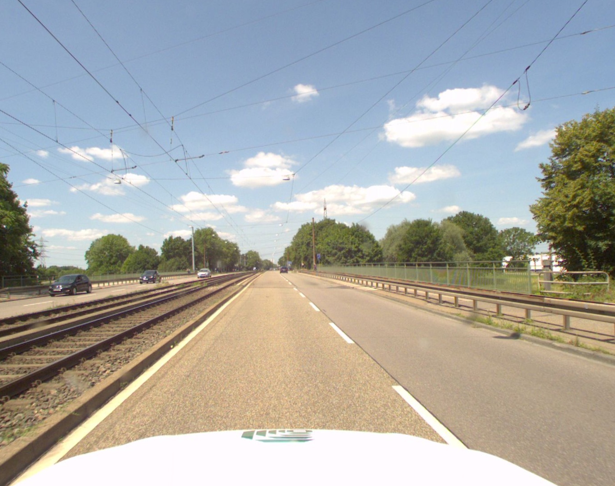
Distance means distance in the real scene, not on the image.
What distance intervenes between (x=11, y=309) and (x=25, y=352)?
14.4 meters

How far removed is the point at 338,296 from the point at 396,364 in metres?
14.1

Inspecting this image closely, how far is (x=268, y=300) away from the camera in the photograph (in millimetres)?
19044

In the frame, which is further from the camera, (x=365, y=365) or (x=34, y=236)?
(x=34, y=236)

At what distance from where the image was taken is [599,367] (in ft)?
22.2

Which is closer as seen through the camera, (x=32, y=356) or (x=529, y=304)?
(x=32, y=356)

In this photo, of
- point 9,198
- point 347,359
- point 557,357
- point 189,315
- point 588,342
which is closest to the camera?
point 347,359

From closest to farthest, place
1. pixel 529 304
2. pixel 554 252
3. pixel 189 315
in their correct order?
1. pixel 529 304
2. pixel 189 315
3. pixel 554 252

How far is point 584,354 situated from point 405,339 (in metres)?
2.97

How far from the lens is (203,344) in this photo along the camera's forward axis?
8.43m

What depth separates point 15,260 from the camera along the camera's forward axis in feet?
121

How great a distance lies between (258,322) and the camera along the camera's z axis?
461 inches

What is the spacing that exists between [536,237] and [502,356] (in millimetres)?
17040

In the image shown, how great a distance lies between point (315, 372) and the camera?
19.9 feet

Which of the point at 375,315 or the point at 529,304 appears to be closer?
the point at 529,304

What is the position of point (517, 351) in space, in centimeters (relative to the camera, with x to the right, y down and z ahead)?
(365, 191, 800)

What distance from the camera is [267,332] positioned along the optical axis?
9752 millimetres

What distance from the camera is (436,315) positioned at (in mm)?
13630

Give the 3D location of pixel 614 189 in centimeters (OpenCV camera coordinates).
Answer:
(1059, -181, 1634)

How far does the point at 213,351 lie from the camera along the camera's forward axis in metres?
7.73

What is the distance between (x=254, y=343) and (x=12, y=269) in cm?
3905

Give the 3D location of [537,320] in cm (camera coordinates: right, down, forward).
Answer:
(550, 189, 1104)

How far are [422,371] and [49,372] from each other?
517 centimetres
